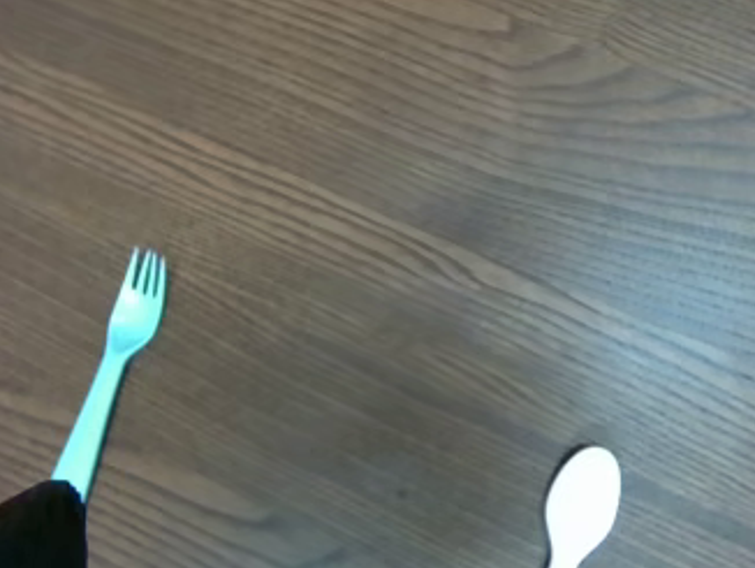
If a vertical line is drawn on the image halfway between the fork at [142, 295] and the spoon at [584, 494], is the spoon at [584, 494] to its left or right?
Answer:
Right
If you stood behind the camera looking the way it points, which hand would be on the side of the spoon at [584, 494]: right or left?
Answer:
Right
